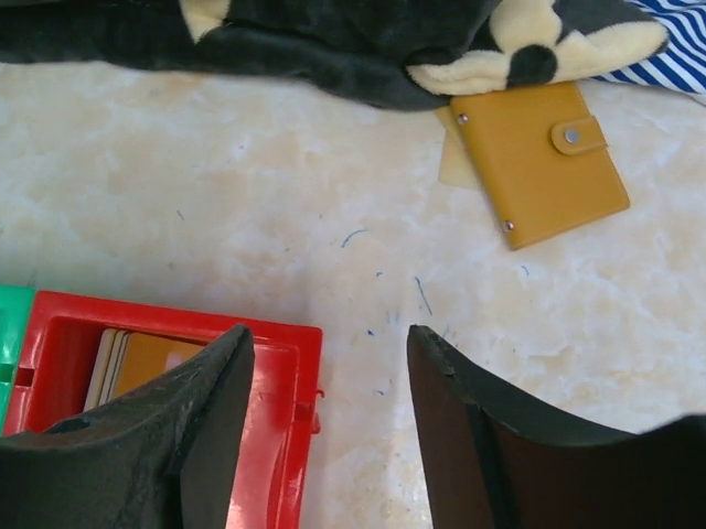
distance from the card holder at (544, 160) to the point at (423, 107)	3.2 inches
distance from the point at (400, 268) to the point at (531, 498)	9.0 inches
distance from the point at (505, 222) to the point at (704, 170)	5.9 inches
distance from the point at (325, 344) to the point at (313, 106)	5.9 inches
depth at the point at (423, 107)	11.9 inches
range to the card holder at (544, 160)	11.4 inches
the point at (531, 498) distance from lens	2.4 inches
